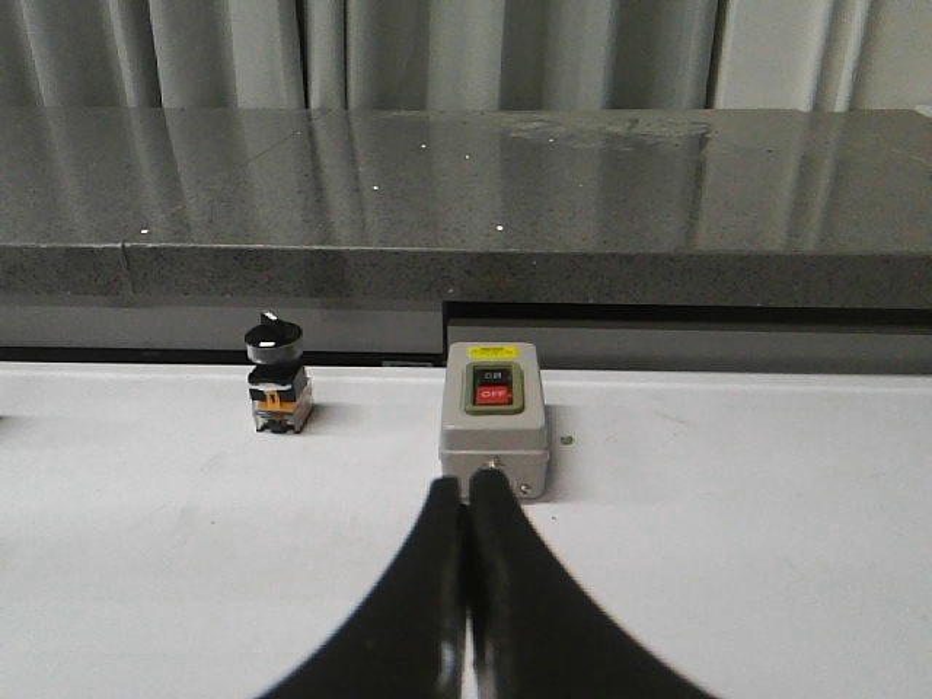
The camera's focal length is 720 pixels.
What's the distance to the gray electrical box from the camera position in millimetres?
About 385 millimeters
